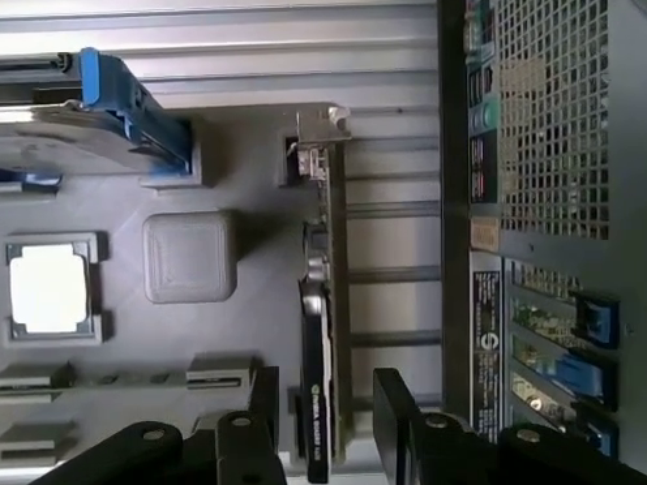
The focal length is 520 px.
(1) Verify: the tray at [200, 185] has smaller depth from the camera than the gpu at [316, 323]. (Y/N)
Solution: N.
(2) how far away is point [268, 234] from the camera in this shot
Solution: ~0.304 metres.
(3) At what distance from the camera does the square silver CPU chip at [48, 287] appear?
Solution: ~0.280 metres.
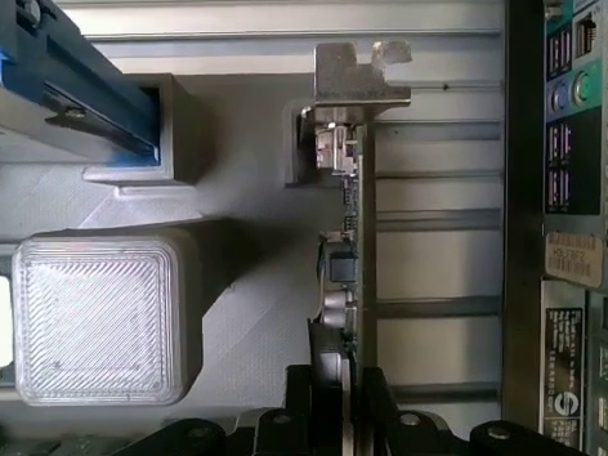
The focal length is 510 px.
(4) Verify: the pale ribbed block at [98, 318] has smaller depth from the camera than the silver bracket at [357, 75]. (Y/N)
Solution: Y.
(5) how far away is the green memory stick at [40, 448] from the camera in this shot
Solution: ~0.210 metres.
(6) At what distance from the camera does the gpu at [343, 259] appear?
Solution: ~0.149 metres.
